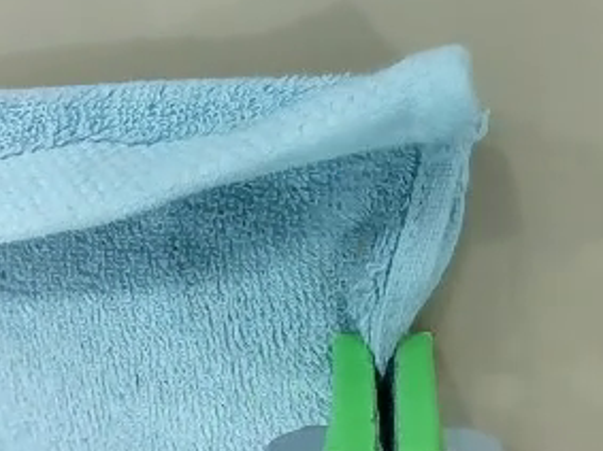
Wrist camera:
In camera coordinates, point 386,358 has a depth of 14.0 cm.
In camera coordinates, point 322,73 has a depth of 15.1 cm.
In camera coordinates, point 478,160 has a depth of 15.0 cm.
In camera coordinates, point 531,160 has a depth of 14.8 cm.
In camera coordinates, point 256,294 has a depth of 14.8 cm.
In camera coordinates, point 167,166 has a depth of 13.7 cm.
